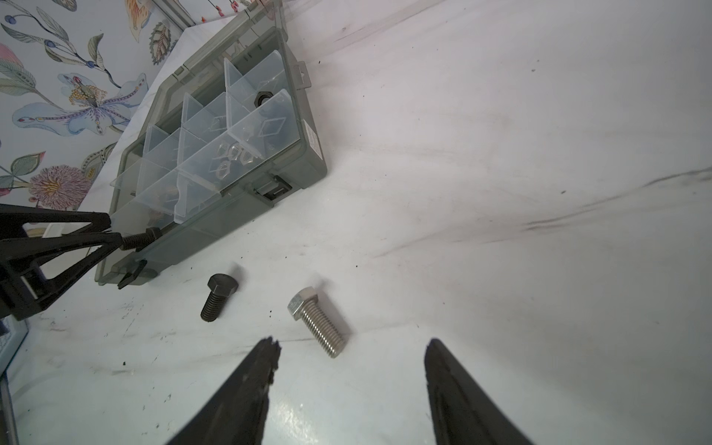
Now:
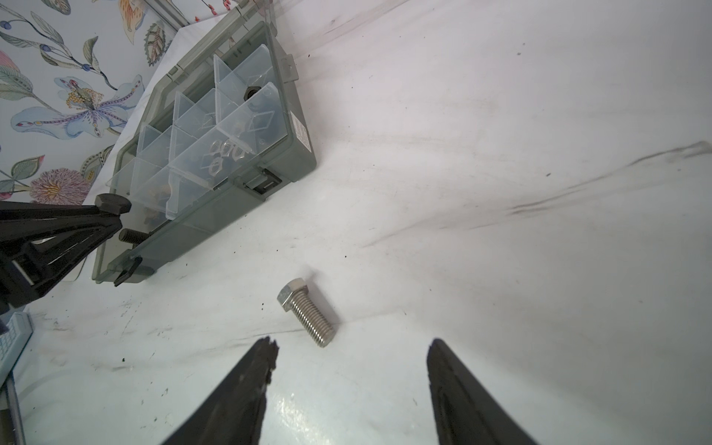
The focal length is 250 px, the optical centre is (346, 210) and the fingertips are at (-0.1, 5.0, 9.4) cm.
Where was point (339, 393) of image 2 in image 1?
[349, 405]
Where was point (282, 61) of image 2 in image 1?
[294, 68]
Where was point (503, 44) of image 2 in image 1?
[516, 59]
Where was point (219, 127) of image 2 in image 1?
[230, 131]
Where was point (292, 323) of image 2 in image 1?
[301, 331]
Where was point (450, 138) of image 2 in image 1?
[463, 151]
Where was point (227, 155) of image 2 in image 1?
[235, 159]
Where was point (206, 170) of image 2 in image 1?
[214, 173]
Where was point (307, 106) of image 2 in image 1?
[318, 113]
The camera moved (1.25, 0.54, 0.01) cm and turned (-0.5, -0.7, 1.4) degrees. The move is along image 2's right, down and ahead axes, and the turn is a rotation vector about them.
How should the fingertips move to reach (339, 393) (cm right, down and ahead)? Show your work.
Same point in image 1: (349, 405)
Lens distortion: small
With the camera's turn undone = (349, 405) rotated by (0.5, 0.7, -1.4) degrees = (357, 401)
Disparity in x = 357 − 339 = 18 px
Pixels from centre = 357 − 346 = 11 px
Depth = (focal length × move right − pixels from centre × move ahead) ÷ disparity = (250 × 1.25 − 11 × 0.01) ÷ 18 = (312.5 − 0.11) ÷ 18 = 312.39 ÷ 18 = 17.4 cm
Right of the camera ≈ -0.5 cm
Down from the camera ≈ 12.0 cm
Offset = (right, down, depth) − fingertips = (-0.5, 12.0, 17.4) − (-0.1, 5.0, 9.4) = (-0.4, 7.0, 8.0) cm
Is that point where the fingertips would close? no
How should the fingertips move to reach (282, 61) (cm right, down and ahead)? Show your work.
Same point in image 1: (294, 68)
Lens distortion: small, but non-square pixels can throw off triangulation
Depth by eye ≈ 26.0 cm
Right of the camera ≈ -6.6 cm
Down from the camera ≈ -14.5 cm
Offset = (right, down, depth) − fingertips = (-6.6, -14.5, 26.0) − (-0.1, 5.0, 9.4) = (-6.5, -19.5, 16.6) cm
Is that point where the fingertips would close? no
